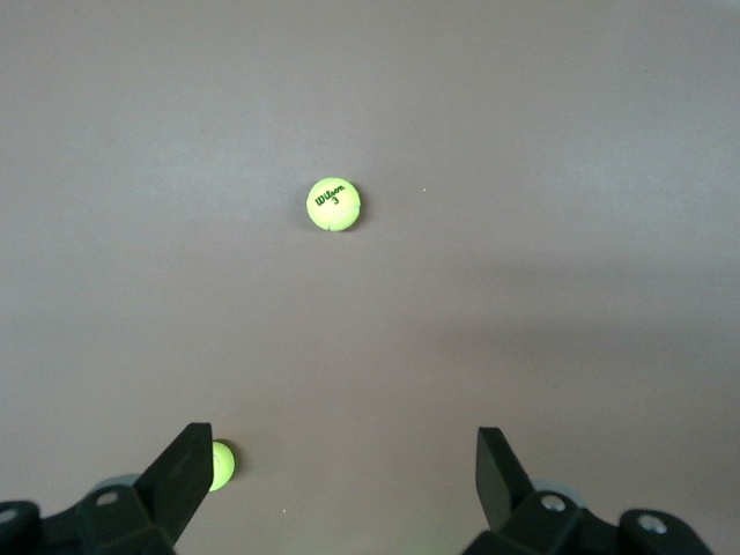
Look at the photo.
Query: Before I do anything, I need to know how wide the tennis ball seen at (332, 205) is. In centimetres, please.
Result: 6.7 centimetres
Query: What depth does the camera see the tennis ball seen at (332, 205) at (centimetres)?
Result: 55.9 centimetres
